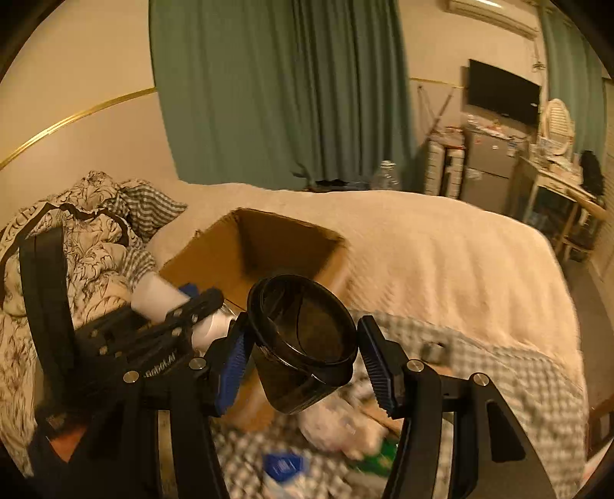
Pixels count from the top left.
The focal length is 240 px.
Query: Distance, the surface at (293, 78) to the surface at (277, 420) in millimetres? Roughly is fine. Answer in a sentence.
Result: I get 2135 millimetres.
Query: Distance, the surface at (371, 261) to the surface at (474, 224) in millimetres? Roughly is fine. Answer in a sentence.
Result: I get 278 millimetres.
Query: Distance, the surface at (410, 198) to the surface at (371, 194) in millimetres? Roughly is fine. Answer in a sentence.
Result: I get 99 millimetres.
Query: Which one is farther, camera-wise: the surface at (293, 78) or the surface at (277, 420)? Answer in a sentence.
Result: That would be the surface at (293, 78).
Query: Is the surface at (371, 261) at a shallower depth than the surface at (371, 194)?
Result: yep
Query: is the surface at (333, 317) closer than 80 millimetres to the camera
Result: nope
